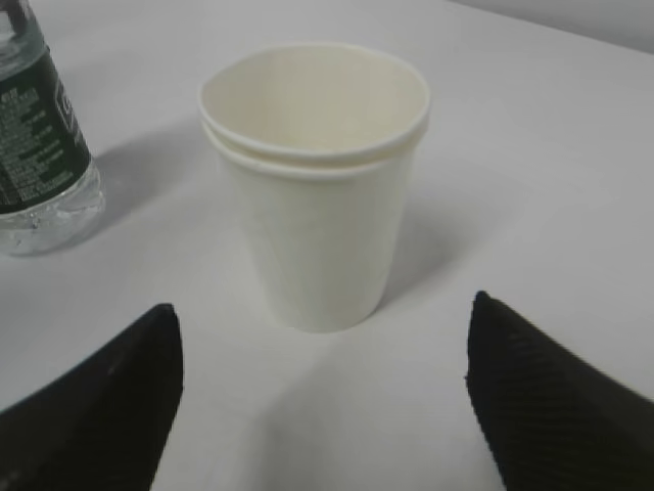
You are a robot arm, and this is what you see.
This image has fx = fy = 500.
**Who's closer to the camera, the surface at (486, 242) or the surface at (279, 173)?**
the surface at (279, 173)

**Please compare the surface at (2, 182) and the surface at (475, 331) and say which is nearer to the camera.**
the surface at (475, 331)

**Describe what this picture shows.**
An empty-looking white cup stands on a white surface between two dark gripper fingers, with part of a clear bottle with a green label at the left edge.

**camera to the surface at (605, 74) distance pls
Report lengths in mm.**
347 millimeters

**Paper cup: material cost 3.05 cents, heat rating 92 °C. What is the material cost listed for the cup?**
3.05 cents

**What's the depth of the cup at (322, 204) in this frame? Report lengths in mm.**
140 millimeters

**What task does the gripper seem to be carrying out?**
Reaching to grasp a white cup

